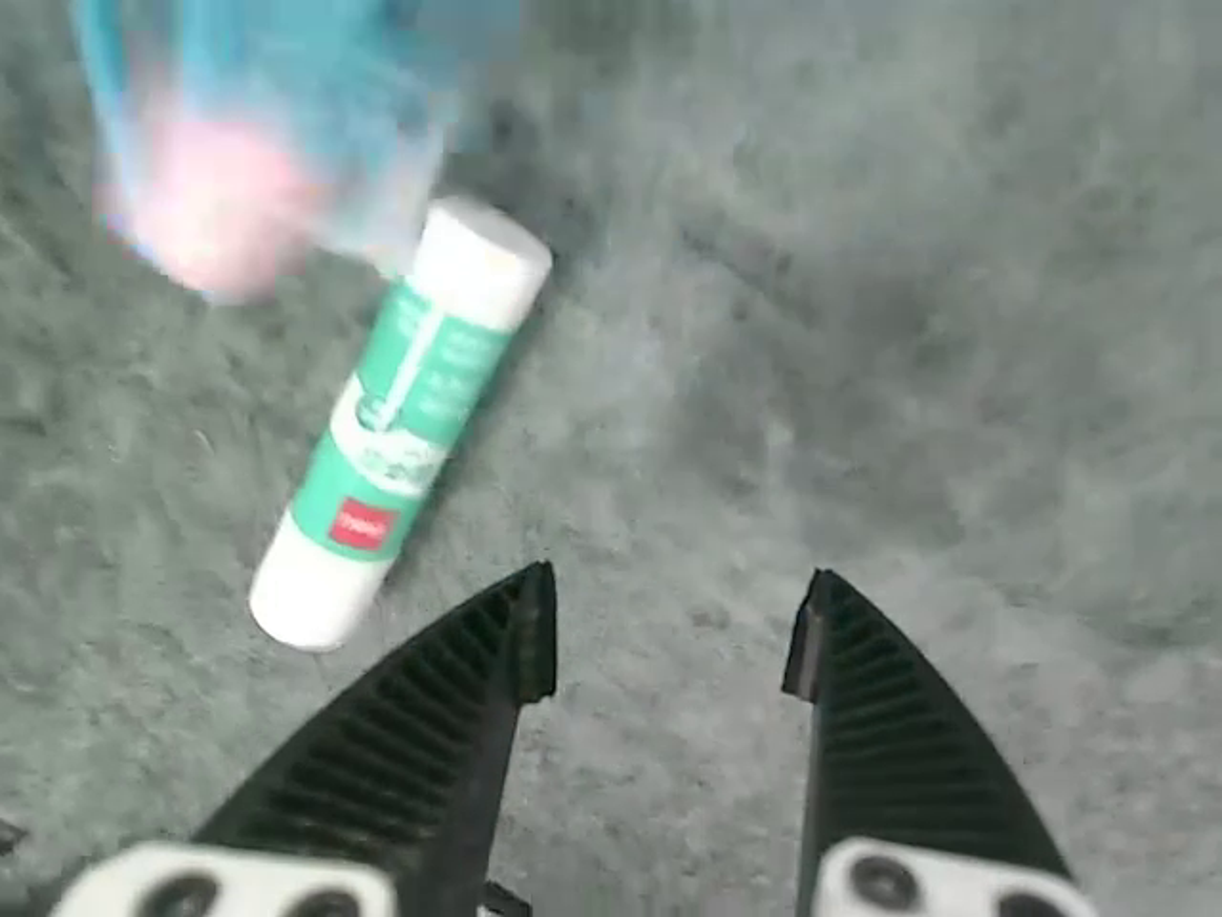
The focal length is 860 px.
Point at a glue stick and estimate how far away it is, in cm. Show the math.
Pixel: (400, 432)
Opposite edges: (288, 643), (502, 214)
Span in pixels = sqrt((502 - 288)^2 + (643 - 214)^2) = 479 px
Physical span ≈ 8.4 cm
Depth = focal length * physical span / span in pixels = 860 * 8.4 / 479 = 15.1 cm
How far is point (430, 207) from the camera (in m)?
0.130
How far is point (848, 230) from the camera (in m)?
0.139
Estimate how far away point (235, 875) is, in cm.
7.2
